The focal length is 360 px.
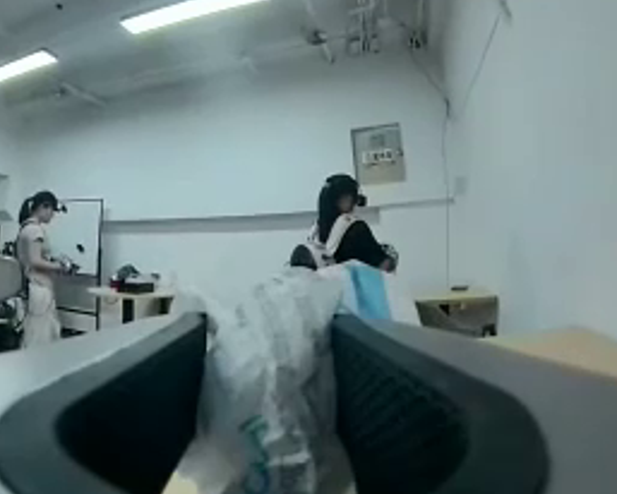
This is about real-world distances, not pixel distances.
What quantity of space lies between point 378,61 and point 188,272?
3.034 m

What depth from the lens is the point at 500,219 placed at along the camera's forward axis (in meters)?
2.219

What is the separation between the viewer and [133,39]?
3090 mm

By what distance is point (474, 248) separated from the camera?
295.1 centimetres

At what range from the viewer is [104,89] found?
3.730 metres

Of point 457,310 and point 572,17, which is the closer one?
point 572,17

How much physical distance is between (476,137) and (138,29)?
9.008 feet

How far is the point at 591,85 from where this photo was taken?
3.127 ft

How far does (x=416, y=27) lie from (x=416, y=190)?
5.121 ft

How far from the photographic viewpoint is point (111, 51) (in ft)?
10.604

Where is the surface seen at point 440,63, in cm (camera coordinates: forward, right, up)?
(308.9, 131.8, 167.6)

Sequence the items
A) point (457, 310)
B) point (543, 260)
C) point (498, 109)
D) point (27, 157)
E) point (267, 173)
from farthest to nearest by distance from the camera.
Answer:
1. point (27, 157)
2. point (267, 173)
3. point (457, 310)
4. point (498, 109)
5. point (543, 260)

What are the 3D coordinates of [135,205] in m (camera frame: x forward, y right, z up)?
(3.953, -2.010, 0.416)

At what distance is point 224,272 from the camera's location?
12.630 ft

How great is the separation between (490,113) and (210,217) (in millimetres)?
2840

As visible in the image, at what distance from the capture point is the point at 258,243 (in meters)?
3.760

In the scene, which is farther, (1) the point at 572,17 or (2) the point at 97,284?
(2) the point at 97,284

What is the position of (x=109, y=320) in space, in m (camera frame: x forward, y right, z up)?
(3.867, -2.204, -0.929)

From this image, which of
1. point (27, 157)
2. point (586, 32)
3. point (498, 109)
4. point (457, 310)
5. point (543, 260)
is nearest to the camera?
point (586, 32)

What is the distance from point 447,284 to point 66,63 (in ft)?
15.704

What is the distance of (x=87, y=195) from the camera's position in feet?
13.478

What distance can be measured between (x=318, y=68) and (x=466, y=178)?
186.1 cm

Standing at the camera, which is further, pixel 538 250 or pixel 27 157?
pixel 27 157
